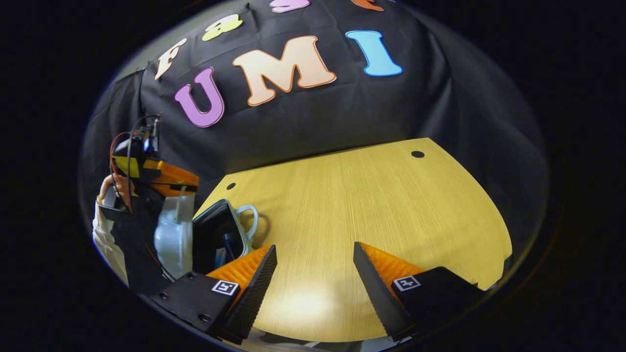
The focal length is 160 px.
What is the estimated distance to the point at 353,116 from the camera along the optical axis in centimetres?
57.4

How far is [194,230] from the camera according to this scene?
1.406 feet

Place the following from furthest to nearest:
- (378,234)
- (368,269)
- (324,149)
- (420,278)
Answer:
(324,149) > (378,234) > (368,269) > (420,278)

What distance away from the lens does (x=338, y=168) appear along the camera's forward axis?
0.600 metres

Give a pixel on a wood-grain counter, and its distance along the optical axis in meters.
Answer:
(371, 205), 0.409 meters

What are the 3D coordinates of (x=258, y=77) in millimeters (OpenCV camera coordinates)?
(-219, -480, 485)

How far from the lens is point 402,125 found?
57.8 cm

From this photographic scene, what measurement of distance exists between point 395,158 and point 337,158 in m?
0.249

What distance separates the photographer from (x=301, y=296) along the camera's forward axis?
24.5 centimetres

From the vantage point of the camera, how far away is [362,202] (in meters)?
0.429

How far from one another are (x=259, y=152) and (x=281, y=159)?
0.375 ft

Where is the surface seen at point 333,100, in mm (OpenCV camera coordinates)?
(82, -355, 540)

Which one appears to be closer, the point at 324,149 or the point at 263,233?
the point at 263,233

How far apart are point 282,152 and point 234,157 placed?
10.48 inches

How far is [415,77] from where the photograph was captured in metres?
0.434

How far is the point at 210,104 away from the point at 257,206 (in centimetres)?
58.0

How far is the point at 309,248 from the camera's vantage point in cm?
35.1

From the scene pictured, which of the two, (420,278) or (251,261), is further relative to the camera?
(251,261)
